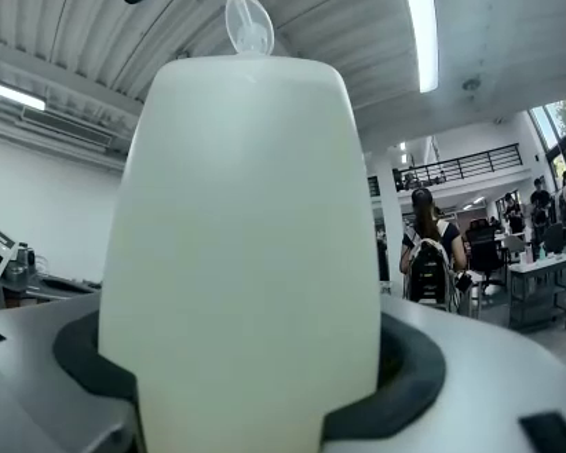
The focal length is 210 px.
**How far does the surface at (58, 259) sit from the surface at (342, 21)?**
4449 mm

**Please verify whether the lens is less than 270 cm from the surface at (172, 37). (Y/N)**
Y

